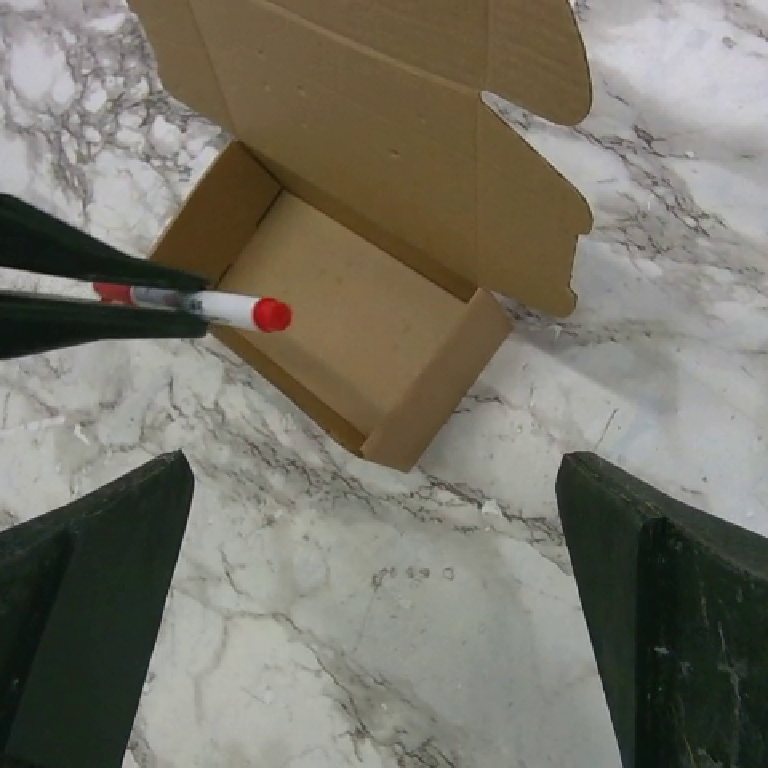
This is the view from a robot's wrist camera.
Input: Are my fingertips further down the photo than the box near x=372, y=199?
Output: yes
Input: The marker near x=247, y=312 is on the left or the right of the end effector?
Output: left
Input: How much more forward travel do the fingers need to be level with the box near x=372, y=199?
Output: about 16.5 centimetres
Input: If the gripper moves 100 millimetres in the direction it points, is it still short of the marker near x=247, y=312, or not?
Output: no
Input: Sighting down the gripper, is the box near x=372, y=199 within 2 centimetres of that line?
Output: no
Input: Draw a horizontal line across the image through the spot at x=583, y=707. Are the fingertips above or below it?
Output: above
